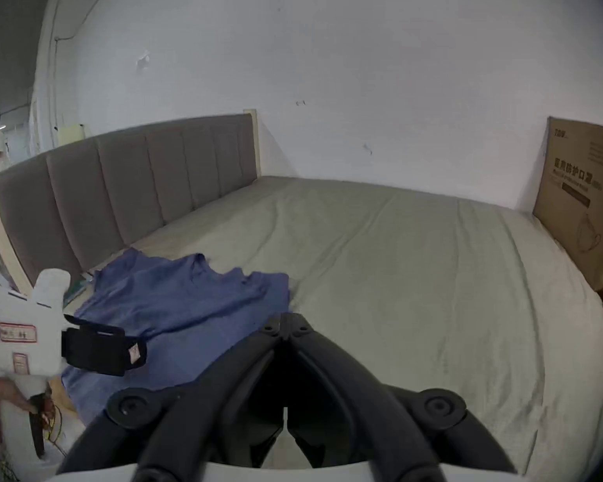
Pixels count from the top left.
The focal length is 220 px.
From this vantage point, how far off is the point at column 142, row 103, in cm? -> 122.5 centimetres.
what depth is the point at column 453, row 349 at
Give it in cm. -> 26.8 centimetres.
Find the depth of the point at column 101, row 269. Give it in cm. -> 40.0 centimetres.
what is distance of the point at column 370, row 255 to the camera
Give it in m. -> 0.496 metres.
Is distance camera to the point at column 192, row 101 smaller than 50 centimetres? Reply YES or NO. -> NO.
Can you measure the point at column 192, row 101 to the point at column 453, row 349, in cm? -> 162.2 centimetres.
